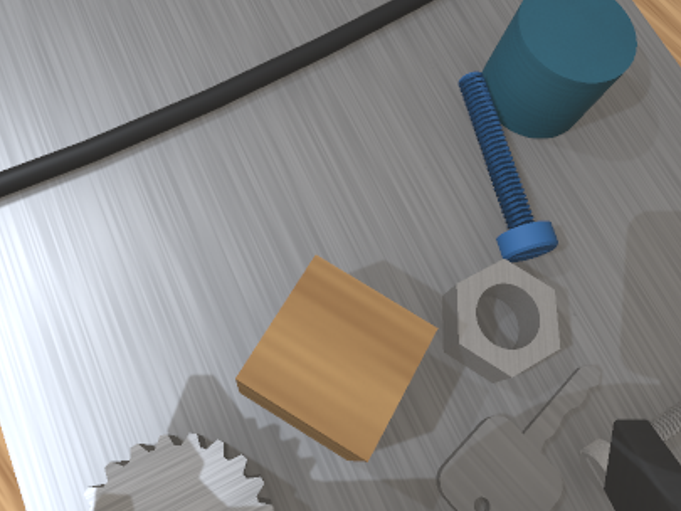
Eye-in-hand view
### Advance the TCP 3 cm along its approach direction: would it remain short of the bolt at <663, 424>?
Yes.

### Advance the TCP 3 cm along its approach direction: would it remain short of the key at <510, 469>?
Yes.

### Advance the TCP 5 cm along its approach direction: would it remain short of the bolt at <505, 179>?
Yes.

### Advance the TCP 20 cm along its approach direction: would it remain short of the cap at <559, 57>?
No.

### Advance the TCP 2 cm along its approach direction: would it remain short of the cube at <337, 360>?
Yes.

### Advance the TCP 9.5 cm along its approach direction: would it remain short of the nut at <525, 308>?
No.

